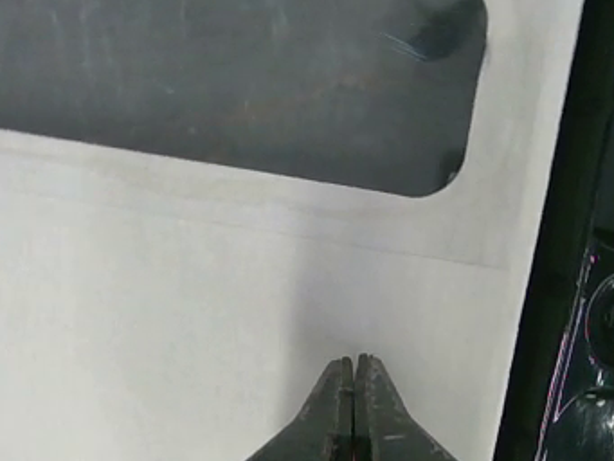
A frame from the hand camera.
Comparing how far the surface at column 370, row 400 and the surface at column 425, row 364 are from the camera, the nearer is the surface at column 370, row 400.
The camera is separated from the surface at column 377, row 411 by 109 millimetres.
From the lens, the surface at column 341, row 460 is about 90 millimetres away.
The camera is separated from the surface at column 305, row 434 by 100 millimetres.
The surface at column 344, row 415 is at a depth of 110 millimetres.
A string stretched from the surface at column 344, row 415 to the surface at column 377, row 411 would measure 5 millimetres.
